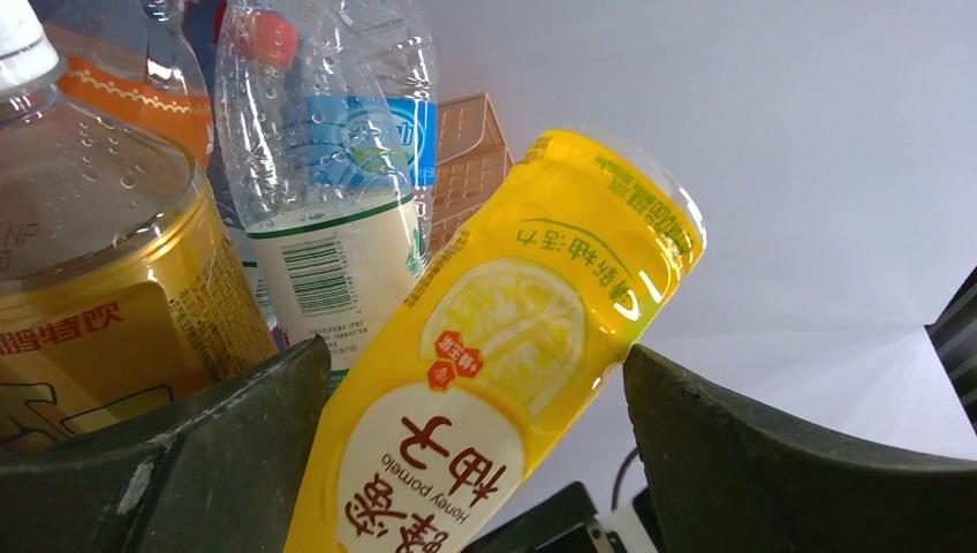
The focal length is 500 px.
To drag a selection box from the center of the yellow plastic juice bottle near (551, 281) to the center of the cap near (25, 43) in top-origin pixel coordinates, would the y displacement be negative or positive? Answer: Negative.
Right or left: which direction should I push the cap near (25, 43) to close its gap with the photo's centre line? Answer: Right.
Sweeping a ruler's edge top-to-bottom across the picture, which object does it meet first, the cap near (25, 43) or the yellow plastic juice bottle near (551, 281)? Answer: The cap.
Suppose something hits the cap near (25, 43) on the side opposite the yellow plastic juice bottle near (551, 281). Does the cap near (25, 43) move left or right in the image? Answer: Right.
